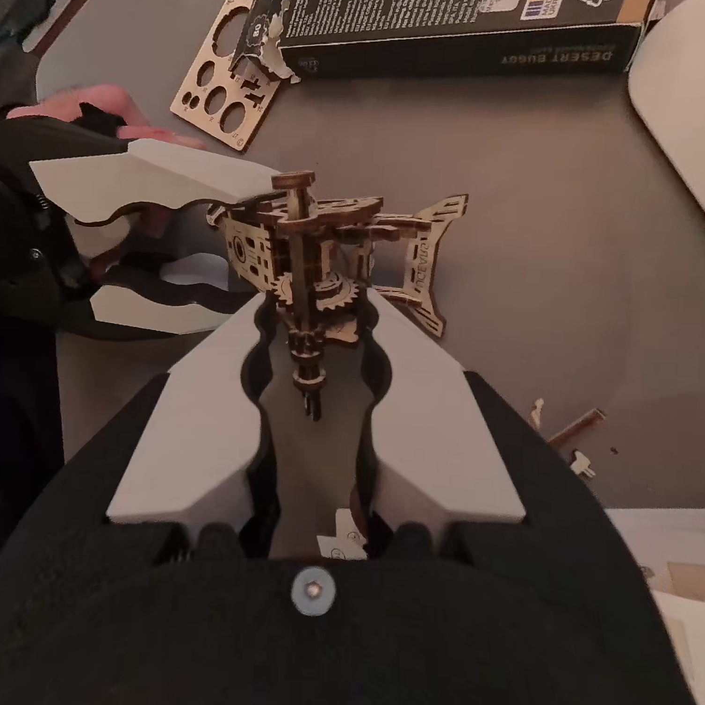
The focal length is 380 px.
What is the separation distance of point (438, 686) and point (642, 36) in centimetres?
19.5

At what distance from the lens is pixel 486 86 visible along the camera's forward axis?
0.557 feet

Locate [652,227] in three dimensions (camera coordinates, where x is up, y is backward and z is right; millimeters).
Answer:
(46, -144, 106)

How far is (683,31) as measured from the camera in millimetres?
141

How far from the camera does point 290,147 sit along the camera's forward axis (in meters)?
0.212

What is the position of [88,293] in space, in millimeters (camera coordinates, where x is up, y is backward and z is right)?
(30, -174, -133)

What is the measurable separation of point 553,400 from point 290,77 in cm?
22.5

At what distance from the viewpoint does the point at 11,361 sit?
0.298 m

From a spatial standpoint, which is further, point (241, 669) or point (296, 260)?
point (296, 260)

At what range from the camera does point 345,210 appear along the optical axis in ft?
0.413

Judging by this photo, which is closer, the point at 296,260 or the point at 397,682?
the point at 397,682

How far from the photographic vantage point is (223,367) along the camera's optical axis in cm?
9.1

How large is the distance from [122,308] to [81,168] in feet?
0.210

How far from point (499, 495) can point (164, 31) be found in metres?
0.388

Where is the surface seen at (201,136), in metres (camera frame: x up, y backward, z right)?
(0.151, -0.243, -0.106)

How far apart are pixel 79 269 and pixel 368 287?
139mm

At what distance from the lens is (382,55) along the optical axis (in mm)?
172

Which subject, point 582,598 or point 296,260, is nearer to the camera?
point 582,598

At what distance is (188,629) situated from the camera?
0.152 feet

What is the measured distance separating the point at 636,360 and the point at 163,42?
373 mm

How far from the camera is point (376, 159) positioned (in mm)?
189
